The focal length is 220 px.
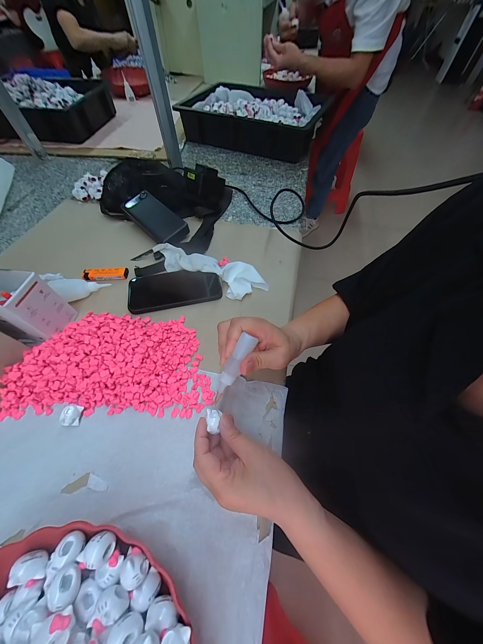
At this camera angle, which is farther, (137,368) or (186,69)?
(186,69)

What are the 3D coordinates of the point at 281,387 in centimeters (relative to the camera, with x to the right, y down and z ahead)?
(5.7, 9.3, 31.2)

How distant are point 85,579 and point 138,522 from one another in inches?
2.00

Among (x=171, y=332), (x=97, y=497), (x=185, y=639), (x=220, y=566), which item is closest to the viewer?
(x=185, y=639)

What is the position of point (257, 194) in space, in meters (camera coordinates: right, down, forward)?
(0.043, -0.334, 0.577)

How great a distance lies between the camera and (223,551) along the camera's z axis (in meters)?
0.223

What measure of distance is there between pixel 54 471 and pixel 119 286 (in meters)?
0.295

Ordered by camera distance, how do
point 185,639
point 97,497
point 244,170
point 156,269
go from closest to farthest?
point 185,639
point 97,497
point 156,269
point 244,170

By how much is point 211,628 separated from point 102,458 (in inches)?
7.60

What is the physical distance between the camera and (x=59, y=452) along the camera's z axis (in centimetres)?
27.4

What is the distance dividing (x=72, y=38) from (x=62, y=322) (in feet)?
6.985

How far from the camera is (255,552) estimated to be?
0.222m

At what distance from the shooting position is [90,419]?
29.2 cm

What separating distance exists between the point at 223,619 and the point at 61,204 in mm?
821

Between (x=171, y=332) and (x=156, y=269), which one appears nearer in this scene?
(x=171, y=332)

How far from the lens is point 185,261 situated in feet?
1.362

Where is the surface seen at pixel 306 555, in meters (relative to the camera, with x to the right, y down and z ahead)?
(0.060, 0.215, 0.201)

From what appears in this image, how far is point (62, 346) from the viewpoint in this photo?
12.00 inches

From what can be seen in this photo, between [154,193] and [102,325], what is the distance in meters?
0.345

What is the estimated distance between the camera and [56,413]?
11.70 inches

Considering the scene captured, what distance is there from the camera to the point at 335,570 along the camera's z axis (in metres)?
0.196

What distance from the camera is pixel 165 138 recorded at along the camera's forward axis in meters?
0.577

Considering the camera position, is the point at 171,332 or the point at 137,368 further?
the point at 171,332
